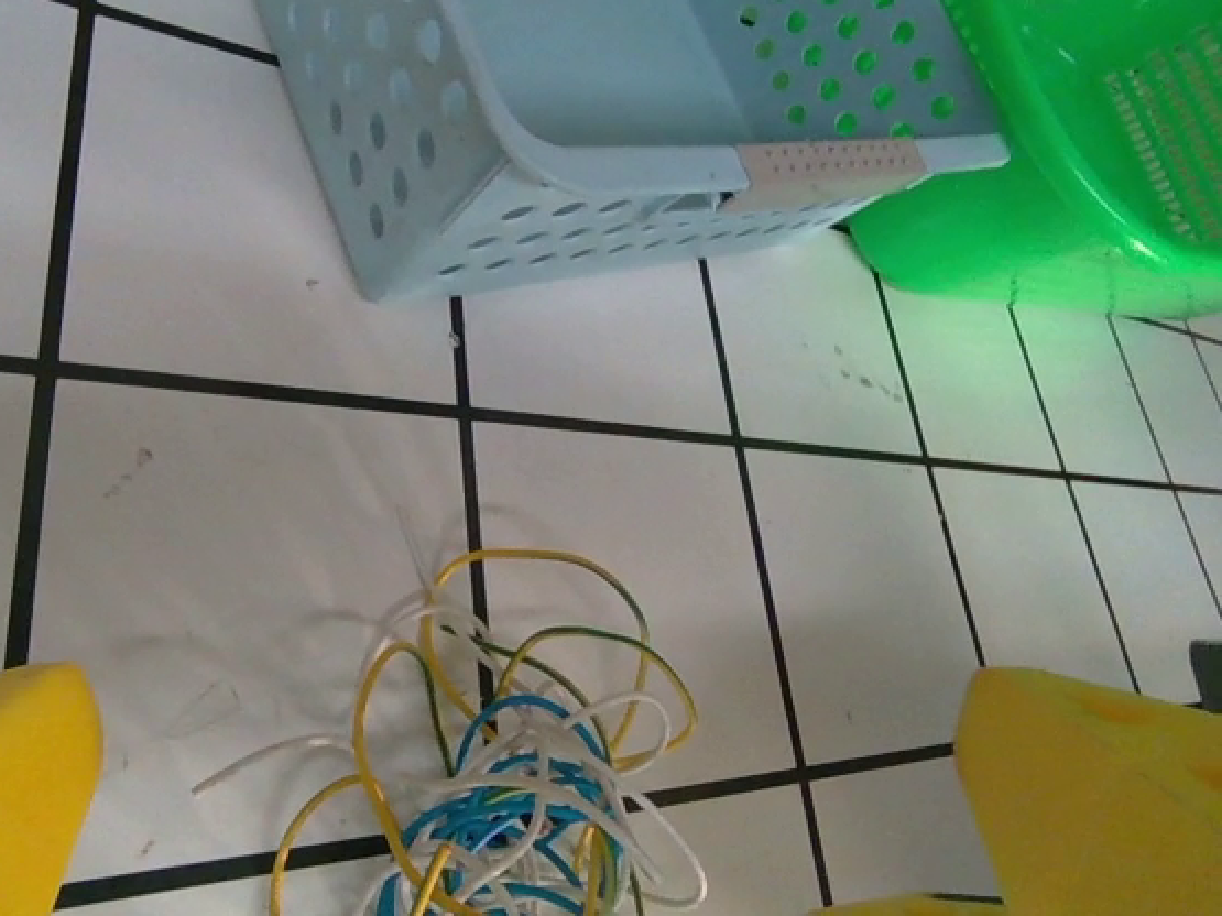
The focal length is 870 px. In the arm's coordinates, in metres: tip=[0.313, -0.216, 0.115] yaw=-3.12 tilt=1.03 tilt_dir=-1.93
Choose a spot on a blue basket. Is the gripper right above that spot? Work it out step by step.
Blue basket: at (540, 80)
Going straight down, the gripper lands at: (244, 759)
Error right in the picture ≈ 0.067 m
Error up in the picture ≈ 0.213 m
Picture right, in the arm's axes = (cos(yaw), sin(yaw)) = (cos(-3.12), sin(-3.12)) = (-1.000, -0.022)
Picture up, in the arm's axes = (-sin(yaw), cos(yaw)) = (0.022, -1.000)
Move = error right × picture right + error up × picture up = 0.067 × (-1.000, -0.022) + 0.213 × (0.022, -1.000) = (-0.062, -0.214) m
Goal = tip + move = (0.313, -0.216) + (-0.062, -0.214) = (0.251, -0.430) m
Length of the move = √((-0.062)² + (-0.214)²) = 0.223 m
Lined up (within 0.02 m)? 0.223 ≥ 0.02, so no
